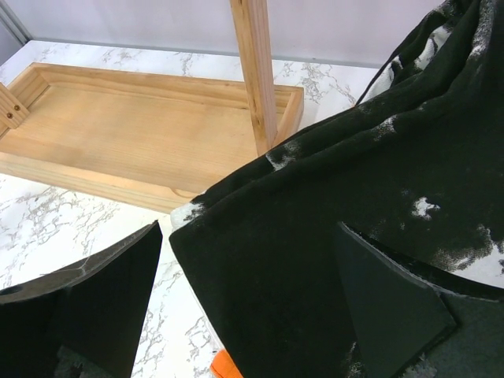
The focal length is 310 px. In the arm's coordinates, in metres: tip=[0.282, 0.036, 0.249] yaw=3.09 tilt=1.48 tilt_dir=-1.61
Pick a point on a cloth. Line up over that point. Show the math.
Cloth: pixel (405, 167)
Where the gripper would land: (255, 263)
Gap right in the image: about 0.095 m
Gap up in the image: about 0.051 m
Image right, in the arm's axes = (cos(yaw), sin(yaw)) = (cos(3.09), sin(3.09)) = (-0.999, 0.052)
Image up, in the arm's axes = (-sin(yaw), cos(yaw)) = (-0.052, -0.999)
Move = gap right * image right + gap up * image up = 0.095 * (-0.999, 0.052) + 0.051 * (-0.052, -0.999) = (-0.098, -0.046) m
Target = tip + move = (0.282, 0.036) + (-0.098, -0.046) = (0.184, -0.010) m
Distance to move = sqrt((-0.098)^2 + (-0.046)^2) = 0.108 m
Already lined up (within 0.02 m)? 0.108 >= 0.02, so no
